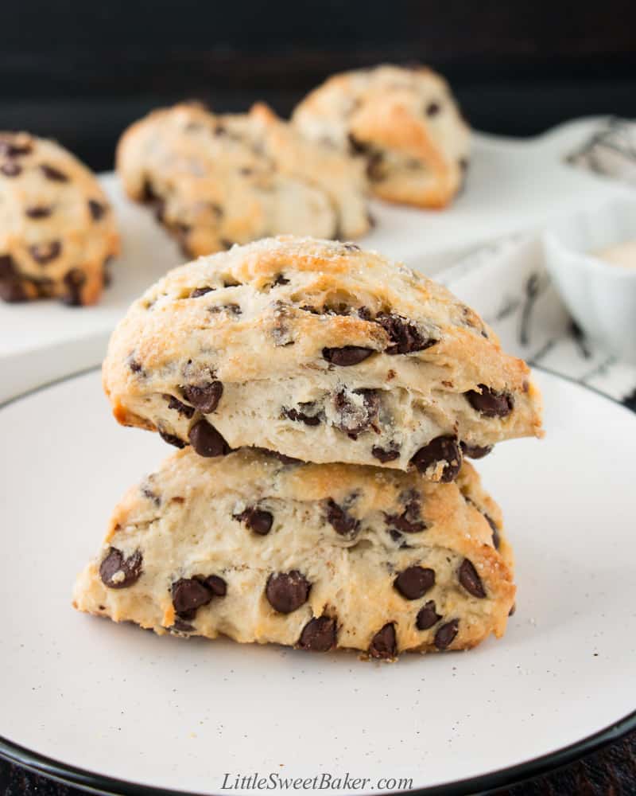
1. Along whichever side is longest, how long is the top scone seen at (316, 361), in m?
Roughly 0.096 meters.
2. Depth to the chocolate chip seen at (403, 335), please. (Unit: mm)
The depth is 344 millimeters.
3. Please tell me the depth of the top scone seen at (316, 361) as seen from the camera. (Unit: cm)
It's 34.1 centimeters away.
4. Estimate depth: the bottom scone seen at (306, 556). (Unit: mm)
I'd estimate 366 millimeters.
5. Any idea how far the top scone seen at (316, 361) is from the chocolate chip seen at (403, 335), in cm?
Around 2.0 centimeters.
